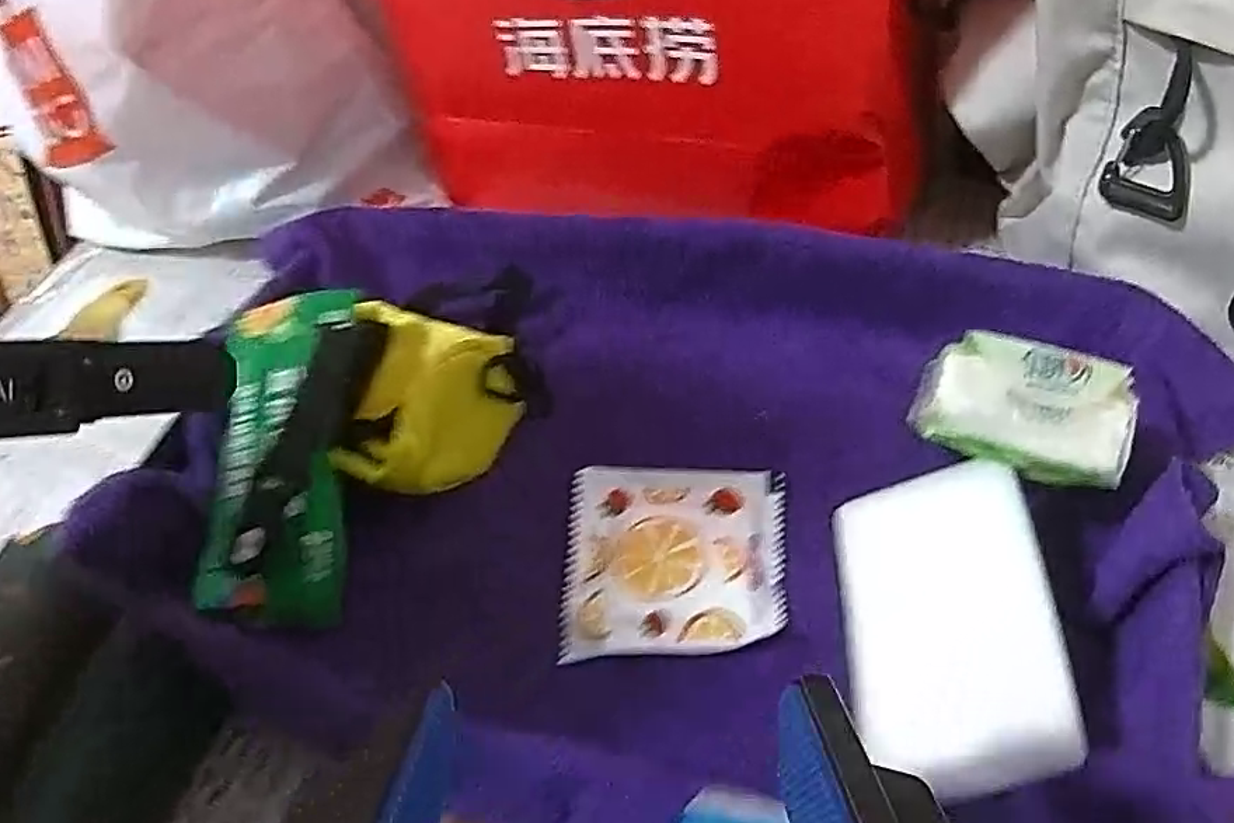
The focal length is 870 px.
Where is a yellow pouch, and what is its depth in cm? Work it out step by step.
Location: (445, 407)
Opposite edges: (361, 393), (520, 417)
Apparent span = sqrt((520 - 361)^2 + (417 - 393)^2) = 161 px
Actual span: about 5.5 cm
Depth = focal length * actual span / apparent span = 870 * 5.5 / 161 = 29.7 cm
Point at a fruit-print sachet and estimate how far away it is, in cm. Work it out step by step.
Location: (669, 568)
Opposite edges: (567, 565), (783, 565)
Apparent span = 783 - 567 = 216 px
Actual span: about 6.3 cm
Depth = focal length * actual span / apparent span = 870 * 6.3 / 216 = 25.4 cm
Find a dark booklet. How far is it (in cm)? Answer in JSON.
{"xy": [24, 729], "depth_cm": 17.7}
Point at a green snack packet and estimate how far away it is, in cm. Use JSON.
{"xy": [317, 527], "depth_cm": 26.1}
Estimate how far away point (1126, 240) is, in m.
0.258
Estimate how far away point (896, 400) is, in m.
0.282
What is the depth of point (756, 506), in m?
0.260
